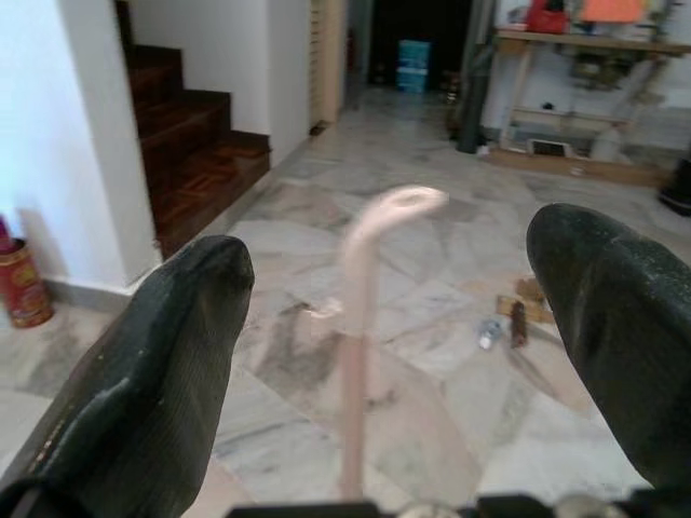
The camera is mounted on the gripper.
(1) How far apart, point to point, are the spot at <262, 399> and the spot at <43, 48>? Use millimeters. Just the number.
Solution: 902
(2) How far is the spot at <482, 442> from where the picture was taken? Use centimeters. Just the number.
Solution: 97.6
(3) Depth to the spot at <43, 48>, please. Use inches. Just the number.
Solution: 36.1
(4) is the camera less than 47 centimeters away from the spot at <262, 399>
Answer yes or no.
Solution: No
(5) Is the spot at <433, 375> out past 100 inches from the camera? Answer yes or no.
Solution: No
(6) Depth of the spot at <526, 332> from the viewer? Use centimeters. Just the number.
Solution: 128.5
